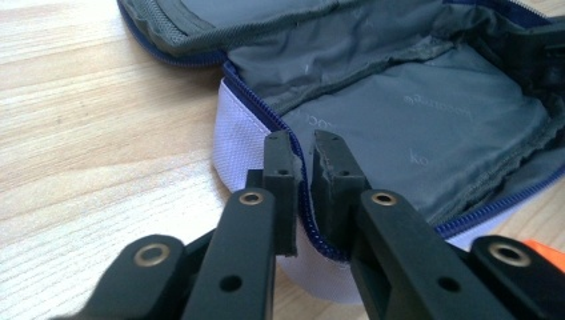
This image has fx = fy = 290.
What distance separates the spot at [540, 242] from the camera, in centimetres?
Roughly 17 centimetres.
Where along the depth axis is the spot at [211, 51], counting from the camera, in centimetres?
Its depth is about 14 centimetres.
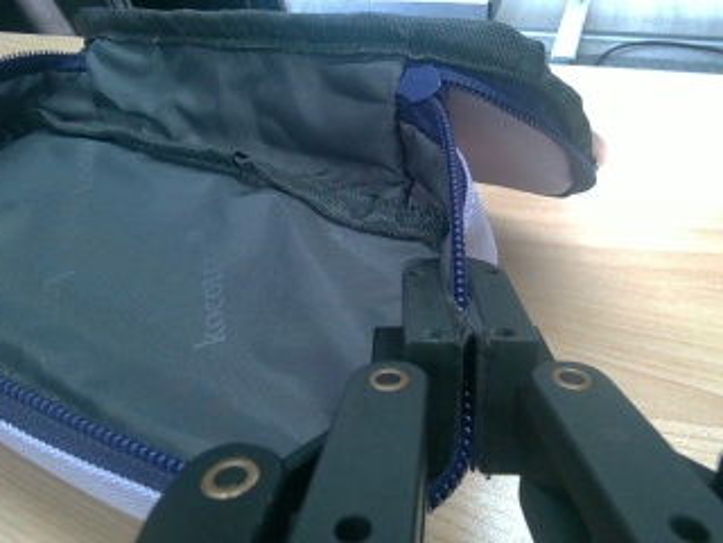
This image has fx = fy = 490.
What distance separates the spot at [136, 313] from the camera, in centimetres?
Roughly 15 centimetres.
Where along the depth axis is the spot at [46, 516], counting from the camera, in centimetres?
Its depth is about 18 centimetres.
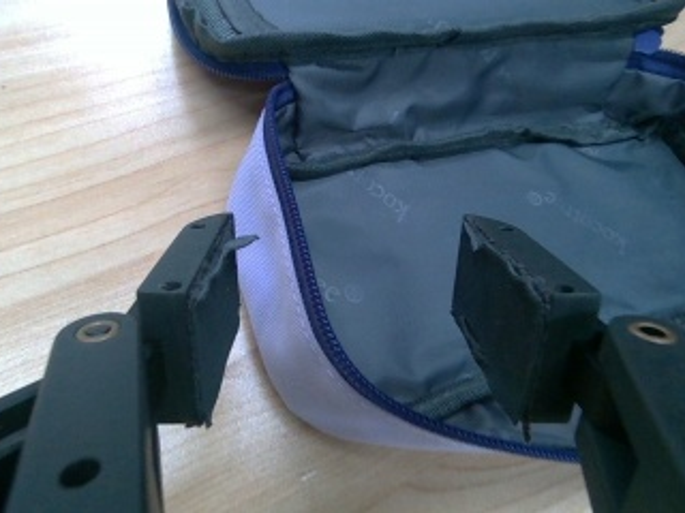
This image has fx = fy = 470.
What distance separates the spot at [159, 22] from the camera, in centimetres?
Roughly 20 centimetres.
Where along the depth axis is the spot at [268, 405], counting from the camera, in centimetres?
Its depth is about 14 centimetres.
